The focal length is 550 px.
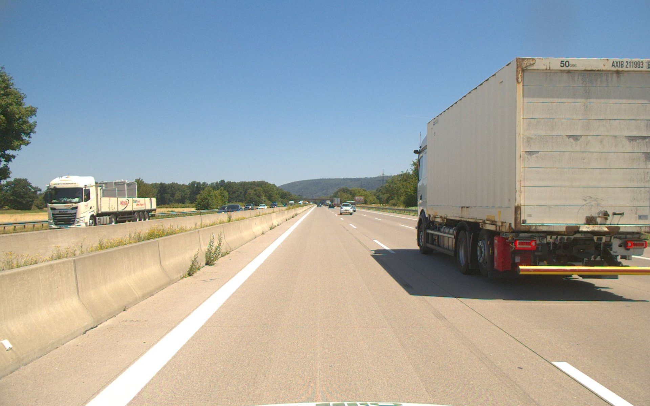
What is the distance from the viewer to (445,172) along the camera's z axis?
14.1m

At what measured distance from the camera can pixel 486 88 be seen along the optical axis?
10598mm

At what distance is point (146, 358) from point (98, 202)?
119 feet

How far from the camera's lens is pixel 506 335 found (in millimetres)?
6432

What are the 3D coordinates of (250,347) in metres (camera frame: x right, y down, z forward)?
(-0.83, 1.47, 5.70)

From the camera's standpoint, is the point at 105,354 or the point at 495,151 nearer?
the point at 105,354

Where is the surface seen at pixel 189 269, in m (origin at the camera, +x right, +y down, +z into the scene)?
(-2.98, 1.41, 11.52)

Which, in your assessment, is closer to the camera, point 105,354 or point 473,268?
point 105,354

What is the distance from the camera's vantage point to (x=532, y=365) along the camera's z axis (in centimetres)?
525

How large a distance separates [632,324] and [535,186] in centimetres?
226

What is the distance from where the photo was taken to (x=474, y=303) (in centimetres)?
847

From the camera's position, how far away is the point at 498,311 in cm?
783

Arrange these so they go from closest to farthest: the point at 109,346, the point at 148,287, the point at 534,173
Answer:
1. the point at 109,346
2. the point at 534,173
3. the point at 148,287

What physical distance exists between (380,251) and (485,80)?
7936mm

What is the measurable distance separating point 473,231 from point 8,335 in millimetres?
9065

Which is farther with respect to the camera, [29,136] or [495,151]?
[29,136]

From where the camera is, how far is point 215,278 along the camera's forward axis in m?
11.0

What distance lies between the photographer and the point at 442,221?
1436 centimetres

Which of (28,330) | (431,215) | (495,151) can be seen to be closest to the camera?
(28,330)

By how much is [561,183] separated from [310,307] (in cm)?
399

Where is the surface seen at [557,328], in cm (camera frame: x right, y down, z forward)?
(284, 154, 682)

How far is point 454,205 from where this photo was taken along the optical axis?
13.1 m

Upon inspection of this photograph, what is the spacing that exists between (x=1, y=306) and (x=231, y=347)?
2.20 metres
